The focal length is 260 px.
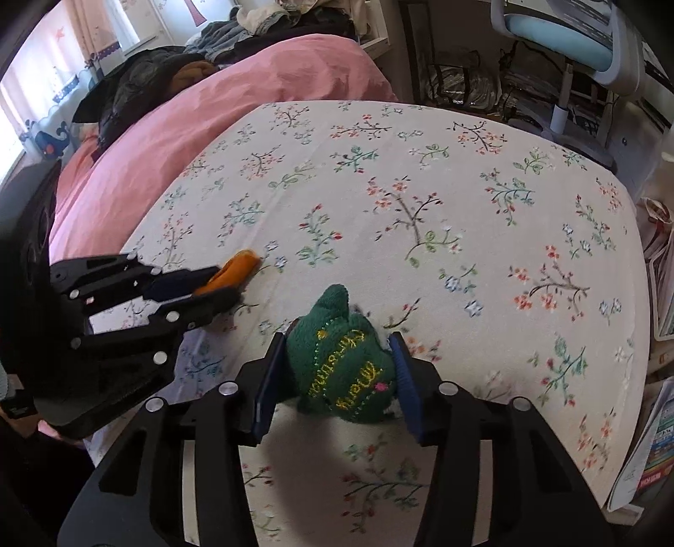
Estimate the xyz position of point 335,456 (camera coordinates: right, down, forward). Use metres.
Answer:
(0.000, 0.088, 0.103)

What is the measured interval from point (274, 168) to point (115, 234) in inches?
9.14

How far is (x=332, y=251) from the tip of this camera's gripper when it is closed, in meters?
0.06

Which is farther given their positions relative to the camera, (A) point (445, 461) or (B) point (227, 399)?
(B) point (227, 399)

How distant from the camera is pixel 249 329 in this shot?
0.487ft

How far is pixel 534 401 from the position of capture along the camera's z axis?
3.46 inches

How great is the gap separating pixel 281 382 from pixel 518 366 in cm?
11.5

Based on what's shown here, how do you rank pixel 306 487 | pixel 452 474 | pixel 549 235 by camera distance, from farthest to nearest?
1. pixel 549 235
2. pixel 306 487
3. pixel 452 474

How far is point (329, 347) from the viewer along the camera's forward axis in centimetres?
10.3

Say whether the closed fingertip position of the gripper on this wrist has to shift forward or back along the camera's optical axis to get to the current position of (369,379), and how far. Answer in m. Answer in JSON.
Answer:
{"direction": "back", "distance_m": 0.035}

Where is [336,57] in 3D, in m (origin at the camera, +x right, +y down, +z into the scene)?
(0.002, -0.446, 0.398)

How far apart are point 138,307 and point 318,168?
203 millimetres

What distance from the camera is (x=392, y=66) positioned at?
701 millimetres

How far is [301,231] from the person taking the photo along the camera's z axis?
0.18 metres

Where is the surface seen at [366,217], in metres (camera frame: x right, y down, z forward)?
(0.020, -0.037, 0.168)

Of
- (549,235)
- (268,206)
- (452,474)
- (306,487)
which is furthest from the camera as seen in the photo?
(268,206)

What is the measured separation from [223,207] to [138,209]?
0.16 m

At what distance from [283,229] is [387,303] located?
0.09 meters

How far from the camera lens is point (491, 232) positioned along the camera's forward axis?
0.459 ft

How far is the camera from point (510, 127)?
0.18 metres

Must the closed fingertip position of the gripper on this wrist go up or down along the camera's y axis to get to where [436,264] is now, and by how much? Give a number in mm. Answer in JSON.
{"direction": "up", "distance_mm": 42}

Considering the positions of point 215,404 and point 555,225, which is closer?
point 215,404

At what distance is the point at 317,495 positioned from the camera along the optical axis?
0.09 metres

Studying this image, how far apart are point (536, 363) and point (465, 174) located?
13.9 centimetres

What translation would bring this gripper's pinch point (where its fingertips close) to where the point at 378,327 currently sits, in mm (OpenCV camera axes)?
(21, -9, 2)

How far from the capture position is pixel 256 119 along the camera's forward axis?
0.969 feet
